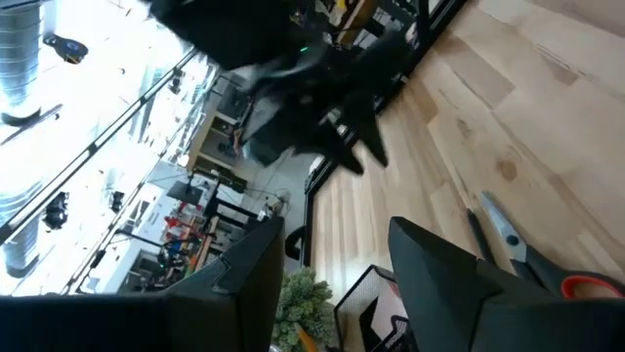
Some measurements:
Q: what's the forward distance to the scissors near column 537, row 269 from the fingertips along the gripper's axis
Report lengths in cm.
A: 14.4
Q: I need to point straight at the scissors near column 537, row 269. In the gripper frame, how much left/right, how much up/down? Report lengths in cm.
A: right by 19.2 and down by 11.9
